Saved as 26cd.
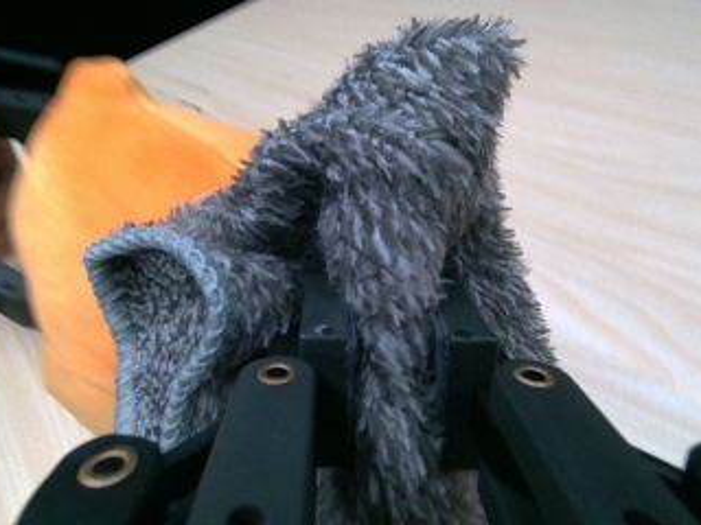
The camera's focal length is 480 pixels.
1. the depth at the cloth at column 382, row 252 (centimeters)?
7.9cm
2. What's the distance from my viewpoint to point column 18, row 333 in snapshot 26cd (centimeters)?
26.2cm
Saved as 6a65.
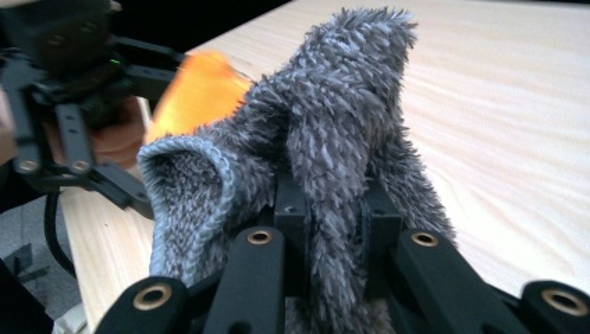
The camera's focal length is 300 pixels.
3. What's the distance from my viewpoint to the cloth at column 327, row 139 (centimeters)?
7.8cm
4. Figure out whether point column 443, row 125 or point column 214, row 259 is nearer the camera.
point column 214, row 259
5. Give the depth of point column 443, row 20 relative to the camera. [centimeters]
42.6cm
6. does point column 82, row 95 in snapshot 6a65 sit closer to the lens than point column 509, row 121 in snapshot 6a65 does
yes
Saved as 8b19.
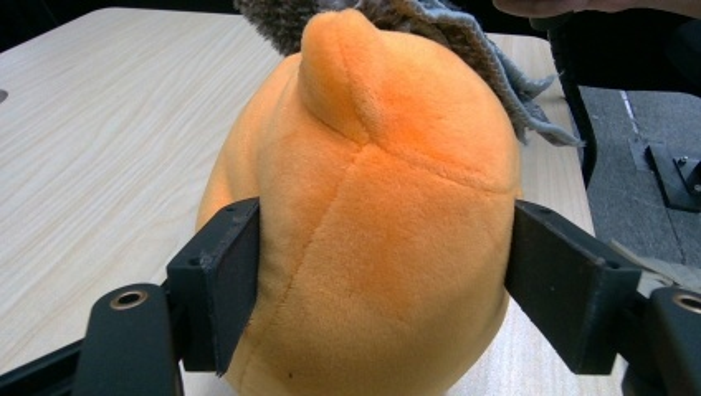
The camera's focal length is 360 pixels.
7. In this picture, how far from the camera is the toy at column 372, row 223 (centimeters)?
7.6cm
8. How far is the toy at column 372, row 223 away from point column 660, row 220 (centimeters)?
131.5cm
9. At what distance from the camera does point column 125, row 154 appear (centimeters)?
27.0cm
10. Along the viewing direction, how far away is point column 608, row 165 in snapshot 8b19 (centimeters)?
120.1cm
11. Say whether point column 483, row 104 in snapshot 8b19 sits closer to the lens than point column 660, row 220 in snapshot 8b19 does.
yes
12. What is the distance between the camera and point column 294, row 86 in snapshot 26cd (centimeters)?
41.8cm
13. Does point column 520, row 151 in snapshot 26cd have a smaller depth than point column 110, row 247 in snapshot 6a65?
no
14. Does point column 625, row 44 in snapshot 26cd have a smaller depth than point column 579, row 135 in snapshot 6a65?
no
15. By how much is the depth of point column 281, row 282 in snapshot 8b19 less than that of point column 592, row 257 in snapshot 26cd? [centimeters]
15.2cm
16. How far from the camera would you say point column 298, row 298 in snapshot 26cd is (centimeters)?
8.9cm
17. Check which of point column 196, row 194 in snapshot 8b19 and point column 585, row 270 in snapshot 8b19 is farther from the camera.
point column 196, row 194 in snapshot 8b19
